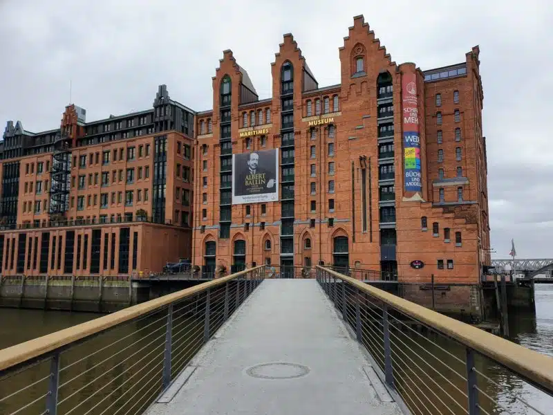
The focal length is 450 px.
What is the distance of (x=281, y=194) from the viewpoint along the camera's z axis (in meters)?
54.2

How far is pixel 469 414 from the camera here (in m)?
3.19

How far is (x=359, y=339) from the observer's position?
8.91m

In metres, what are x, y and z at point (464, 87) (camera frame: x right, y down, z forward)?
(21.07, -13.47, 50.59)

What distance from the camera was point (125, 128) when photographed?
6781cm

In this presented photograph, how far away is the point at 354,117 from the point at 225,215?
65.3 feet

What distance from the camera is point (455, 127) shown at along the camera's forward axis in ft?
167

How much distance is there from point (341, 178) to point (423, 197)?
9.02 meters

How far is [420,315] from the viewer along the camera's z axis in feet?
13.9

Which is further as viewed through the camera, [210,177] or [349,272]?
[210,177]

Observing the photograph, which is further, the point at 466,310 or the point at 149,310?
the point at 466,310

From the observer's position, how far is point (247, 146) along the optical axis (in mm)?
56562

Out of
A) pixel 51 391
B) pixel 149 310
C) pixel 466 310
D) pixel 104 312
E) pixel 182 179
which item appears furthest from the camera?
pixel 182 179

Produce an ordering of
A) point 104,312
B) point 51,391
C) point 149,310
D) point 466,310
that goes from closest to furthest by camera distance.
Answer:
point 51,391
point 149,310
point 466,310
point 104,312

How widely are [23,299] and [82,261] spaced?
28.2 ft

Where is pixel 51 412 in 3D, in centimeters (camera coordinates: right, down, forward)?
(-164, 149, 329)

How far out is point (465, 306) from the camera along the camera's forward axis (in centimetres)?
4247

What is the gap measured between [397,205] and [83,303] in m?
38.1

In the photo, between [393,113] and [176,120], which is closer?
[393,113]

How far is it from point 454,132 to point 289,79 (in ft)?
67.3

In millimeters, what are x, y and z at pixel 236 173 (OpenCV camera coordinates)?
(-4951, -4262, 56125)

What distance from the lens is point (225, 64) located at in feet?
197

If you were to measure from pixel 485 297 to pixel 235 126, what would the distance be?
35.3m
